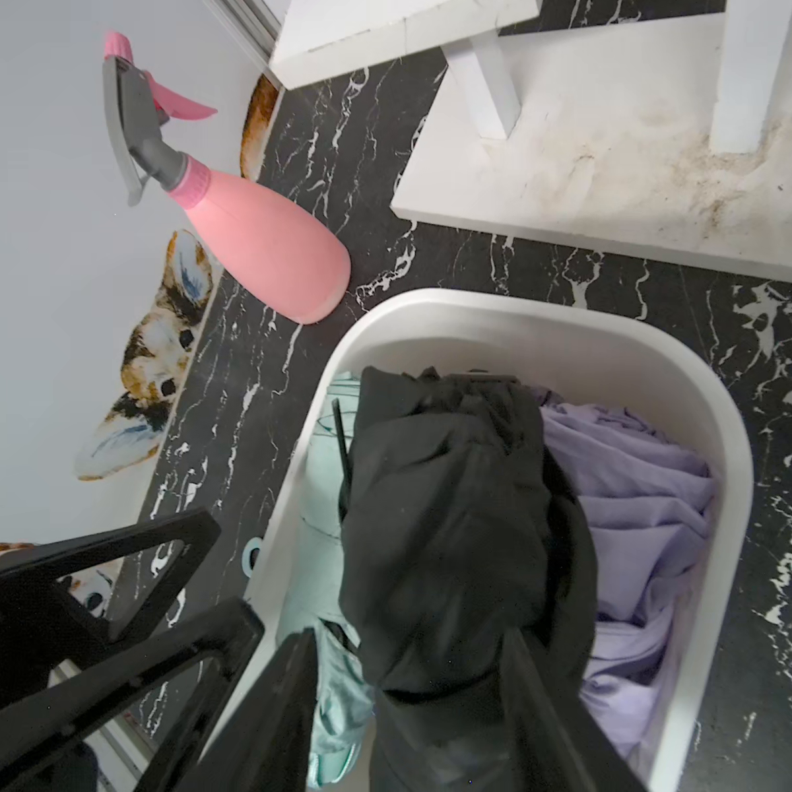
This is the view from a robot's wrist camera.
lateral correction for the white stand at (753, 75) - right by 0.171 meters
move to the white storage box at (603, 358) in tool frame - right by 0.068 meters, up by 0.029 meters, forward by 0.088 meters
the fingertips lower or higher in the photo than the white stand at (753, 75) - lower
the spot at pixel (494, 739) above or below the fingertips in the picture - below
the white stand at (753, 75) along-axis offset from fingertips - 0.207 meters
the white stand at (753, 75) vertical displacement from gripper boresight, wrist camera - up by 0.125 meters
